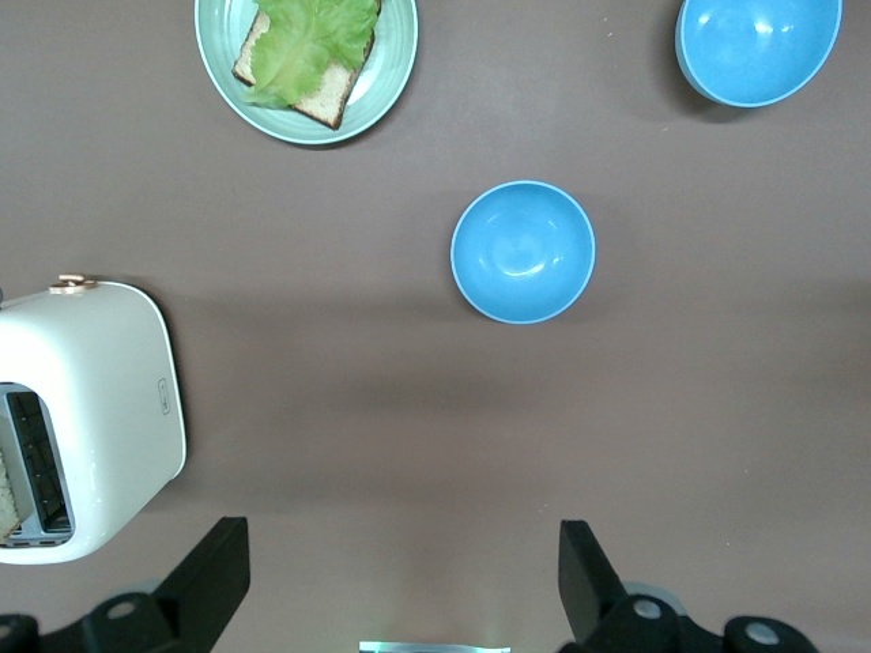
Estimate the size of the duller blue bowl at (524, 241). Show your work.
Physical span ≈ 13.3 cm
Edges: (451, 251), (594, 251)
Span in pixels = 594 - 451 = 143 px
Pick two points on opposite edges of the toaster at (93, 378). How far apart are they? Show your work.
Physical span ≈ 25.3 cm
Edges: (93, 280), (93, 550)
Span in pixels = 550 - 280 = 270 px
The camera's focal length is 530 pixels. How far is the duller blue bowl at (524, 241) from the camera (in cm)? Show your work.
Distance = focal length × physical span / span in pixels = 530 × 13.3 / 143 = 49.3 cm
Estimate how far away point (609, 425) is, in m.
0.591
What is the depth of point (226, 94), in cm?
48.3
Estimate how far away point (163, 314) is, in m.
0.560
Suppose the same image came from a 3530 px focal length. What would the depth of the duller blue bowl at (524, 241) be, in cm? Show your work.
Distance = focal length × physical span / span in pixels = 3530 × 13.3 / 143 = 328.3 cm
